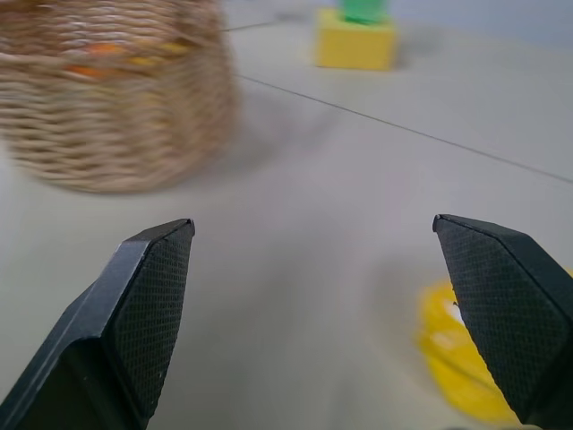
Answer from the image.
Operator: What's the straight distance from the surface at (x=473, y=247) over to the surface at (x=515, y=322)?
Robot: 2.0 cm
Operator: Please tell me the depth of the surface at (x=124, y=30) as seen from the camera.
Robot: 31.8 cm
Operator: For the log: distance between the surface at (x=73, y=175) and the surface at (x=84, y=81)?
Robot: 6.6 cm
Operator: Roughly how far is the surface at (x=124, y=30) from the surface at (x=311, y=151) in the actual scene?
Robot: 20.7 cm
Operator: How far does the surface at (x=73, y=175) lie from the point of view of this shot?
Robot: 22.3 cm
